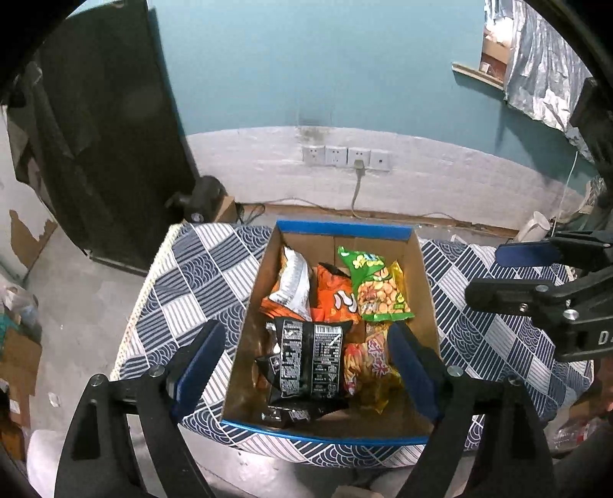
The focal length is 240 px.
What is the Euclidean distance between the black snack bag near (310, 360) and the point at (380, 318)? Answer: 0.100 metres
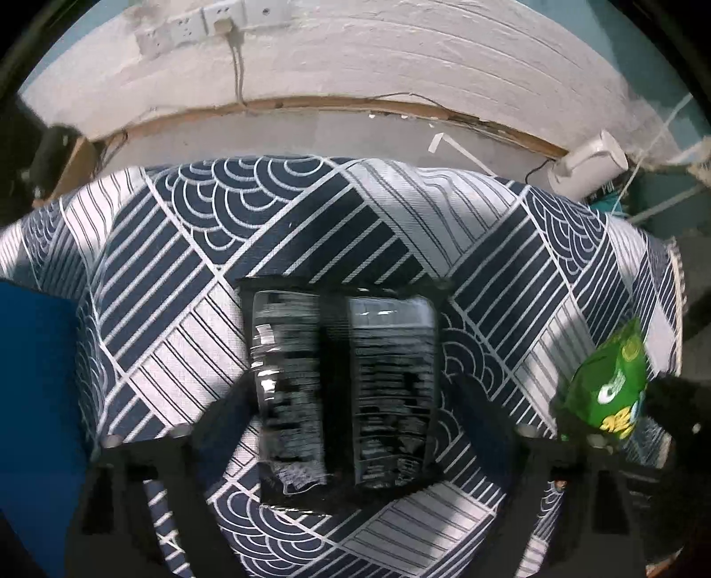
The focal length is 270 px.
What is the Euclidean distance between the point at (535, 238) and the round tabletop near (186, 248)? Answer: 0.188 metres
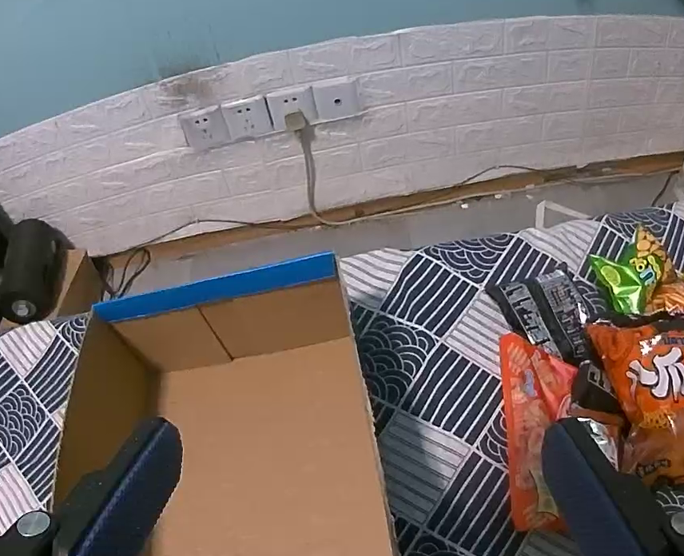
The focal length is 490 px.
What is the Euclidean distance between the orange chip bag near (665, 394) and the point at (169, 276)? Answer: 1.013 metres
